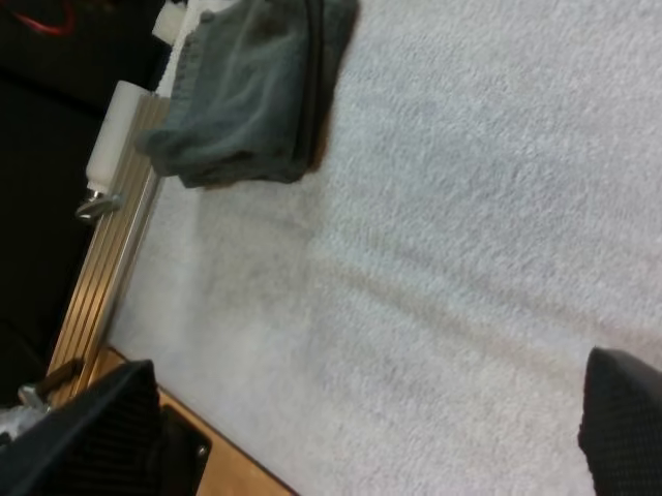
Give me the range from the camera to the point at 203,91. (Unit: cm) Approximately 52.6 centimeters.
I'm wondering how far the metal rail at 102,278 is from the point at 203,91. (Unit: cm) Roughly 27.1 centimeters in a straight line.
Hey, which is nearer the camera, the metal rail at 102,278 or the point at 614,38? That's the point at 614,38.
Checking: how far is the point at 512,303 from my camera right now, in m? The depth is 0.355 meters.
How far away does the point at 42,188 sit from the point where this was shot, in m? 1.003 meters.
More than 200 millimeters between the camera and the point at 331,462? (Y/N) Y
